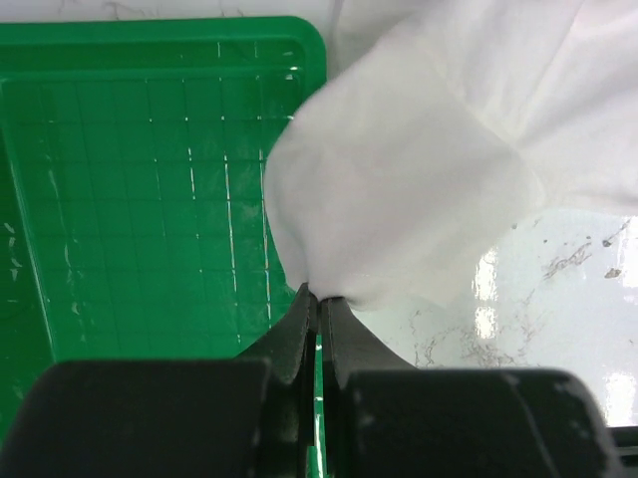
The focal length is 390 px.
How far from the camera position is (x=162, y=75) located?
261 mm

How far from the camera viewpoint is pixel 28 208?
28.9 centimetres

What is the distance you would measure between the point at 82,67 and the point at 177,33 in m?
0.098

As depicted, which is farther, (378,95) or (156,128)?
(156,128)

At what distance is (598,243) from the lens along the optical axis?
11.12 inches

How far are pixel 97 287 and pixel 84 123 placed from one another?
0.407ft

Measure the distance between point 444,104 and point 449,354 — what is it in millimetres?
192

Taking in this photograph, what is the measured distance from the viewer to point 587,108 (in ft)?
0.794

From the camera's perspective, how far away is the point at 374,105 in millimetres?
214

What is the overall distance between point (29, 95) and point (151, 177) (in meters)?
0.097

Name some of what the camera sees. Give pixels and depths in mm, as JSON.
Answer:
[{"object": "green tray", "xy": [150, 179], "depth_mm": 282}]

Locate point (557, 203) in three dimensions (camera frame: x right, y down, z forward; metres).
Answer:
(0.164, -0.026, 0.273)

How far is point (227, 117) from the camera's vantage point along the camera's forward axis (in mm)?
268

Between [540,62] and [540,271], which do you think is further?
[540,271]

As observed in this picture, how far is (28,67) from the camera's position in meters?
0.255

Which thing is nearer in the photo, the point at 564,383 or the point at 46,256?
the point at 564,383

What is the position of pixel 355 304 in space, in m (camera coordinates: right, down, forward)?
(0.011, 0.022, 0.138)

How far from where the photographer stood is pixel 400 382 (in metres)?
0.033
